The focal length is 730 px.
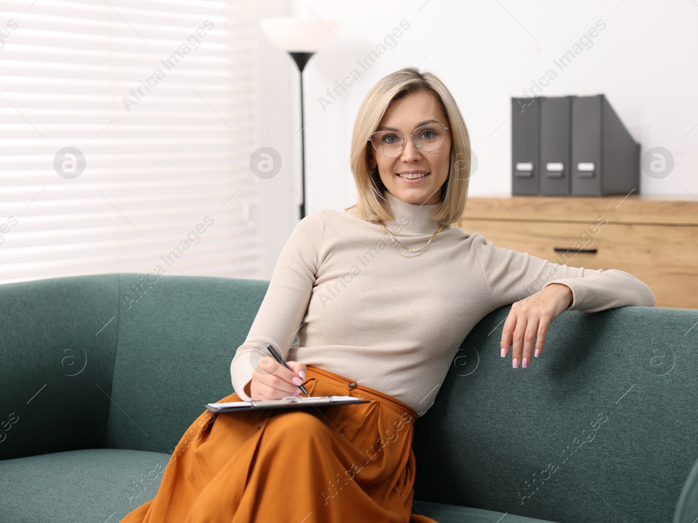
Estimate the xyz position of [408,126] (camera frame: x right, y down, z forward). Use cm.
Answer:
(14, -32, 170)

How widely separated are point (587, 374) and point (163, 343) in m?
1.18

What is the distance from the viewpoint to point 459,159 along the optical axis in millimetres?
1764

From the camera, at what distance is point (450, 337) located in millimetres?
1624

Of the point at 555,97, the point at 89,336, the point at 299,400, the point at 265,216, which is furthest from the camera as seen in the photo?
the point at 265,216

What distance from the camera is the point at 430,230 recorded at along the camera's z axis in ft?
5.79

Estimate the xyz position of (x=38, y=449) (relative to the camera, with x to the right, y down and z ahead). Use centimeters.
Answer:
(-86, 52, 203)

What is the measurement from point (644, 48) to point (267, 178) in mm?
2098

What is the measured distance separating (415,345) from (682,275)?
4.95ft

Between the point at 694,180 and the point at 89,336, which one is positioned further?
the point at 694,180

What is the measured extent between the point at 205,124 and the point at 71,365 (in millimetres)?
2045

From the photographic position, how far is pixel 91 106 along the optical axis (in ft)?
11.2

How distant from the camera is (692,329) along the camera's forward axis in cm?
150

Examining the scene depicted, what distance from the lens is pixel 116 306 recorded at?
2213 millimetres

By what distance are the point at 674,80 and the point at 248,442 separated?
2.66 metres

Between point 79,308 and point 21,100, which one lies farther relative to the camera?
point 21,100

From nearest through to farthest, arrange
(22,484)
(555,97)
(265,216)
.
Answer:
(22,484) → (555,97) → (265,216)

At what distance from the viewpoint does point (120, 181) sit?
3560 millimetres

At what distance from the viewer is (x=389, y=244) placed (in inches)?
67.5

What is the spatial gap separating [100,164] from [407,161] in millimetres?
2215

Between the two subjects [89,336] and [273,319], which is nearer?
[273,319]

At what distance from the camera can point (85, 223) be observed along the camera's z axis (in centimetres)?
341

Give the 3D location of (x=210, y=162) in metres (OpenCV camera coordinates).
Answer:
(-0.74, -0.53, 3.91)
